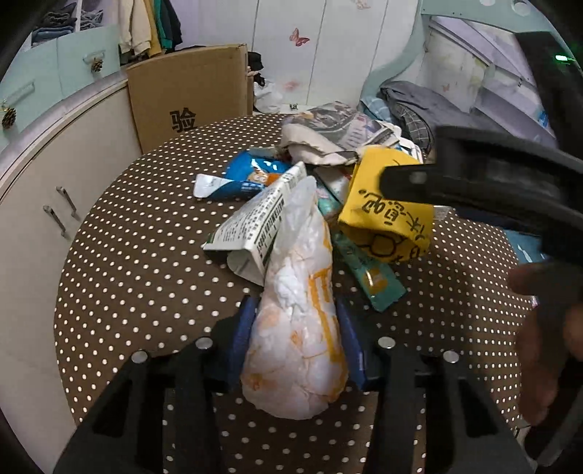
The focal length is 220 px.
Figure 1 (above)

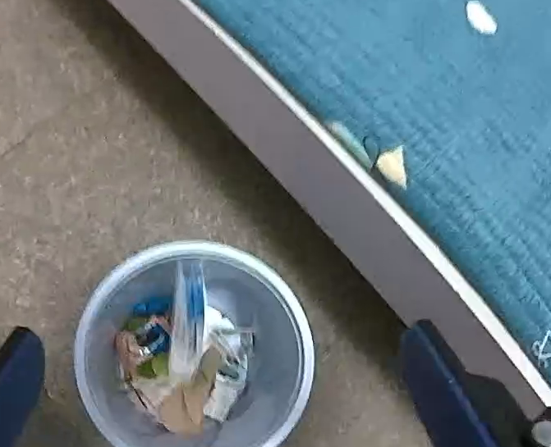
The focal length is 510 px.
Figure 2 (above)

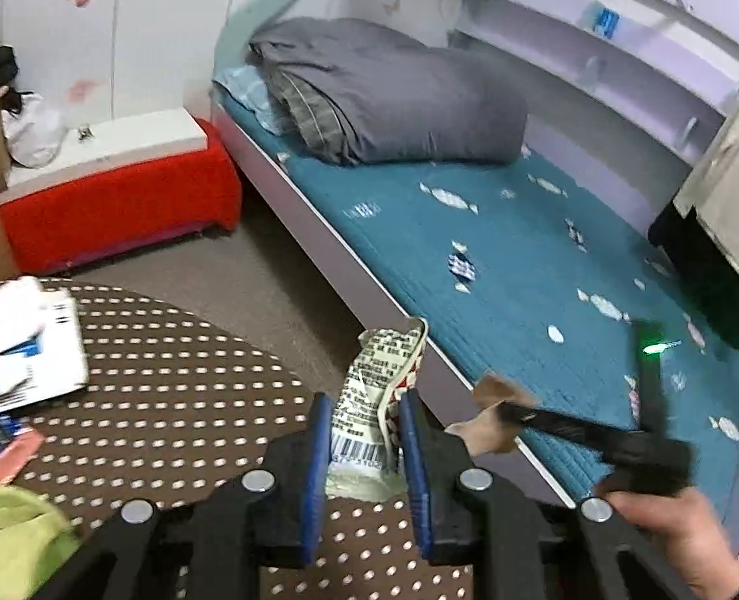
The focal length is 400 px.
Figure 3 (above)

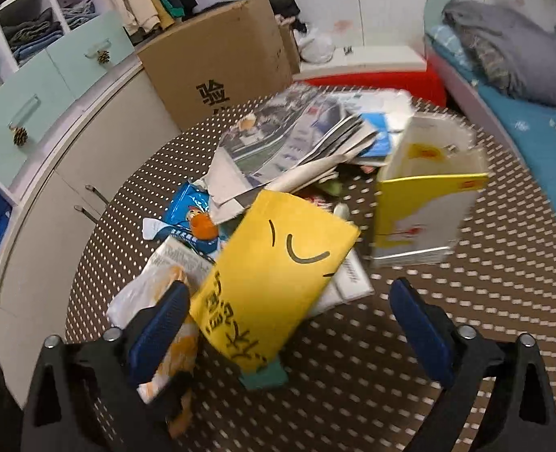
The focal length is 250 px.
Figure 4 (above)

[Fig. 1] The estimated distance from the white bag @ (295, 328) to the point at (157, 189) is 0.21 m.
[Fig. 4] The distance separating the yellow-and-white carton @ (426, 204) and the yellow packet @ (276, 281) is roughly 0.08 m.
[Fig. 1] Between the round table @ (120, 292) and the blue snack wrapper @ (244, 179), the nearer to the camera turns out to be the round table.
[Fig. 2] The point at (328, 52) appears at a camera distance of 0.44 m.
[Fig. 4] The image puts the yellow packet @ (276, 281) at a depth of 0.12 m.
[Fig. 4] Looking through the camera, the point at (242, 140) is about 0.21 m away.
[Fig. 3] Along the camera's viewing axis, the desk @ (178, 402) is 0.21 m out.
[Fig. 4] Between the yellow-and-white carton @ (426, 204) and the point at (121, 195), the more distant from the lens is the point at (121, 195).
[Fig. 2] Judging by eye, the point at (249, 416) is 0.63 m from the camera.
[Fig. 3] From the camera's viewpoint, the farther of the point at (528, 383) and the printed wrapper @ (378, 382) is the point at (528, 383).
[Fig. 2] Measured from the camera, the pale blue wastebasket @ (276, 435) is 0.49 m away.
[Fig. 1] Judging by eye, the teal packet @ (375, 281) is 0.15 m from the camera.
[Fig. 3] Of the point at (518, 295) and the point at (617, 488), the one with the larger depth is the point at (518, 295).
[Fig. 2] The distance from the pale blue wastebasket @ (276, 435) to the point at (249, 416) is 0.15 m.
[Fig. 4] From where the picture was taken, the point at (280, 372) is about 0.14 m away.
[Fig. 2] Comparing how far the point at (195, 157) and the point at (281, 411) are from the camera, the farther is the point at (195, 157).
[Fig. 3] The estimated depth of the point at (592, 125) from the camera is 1.34 m.
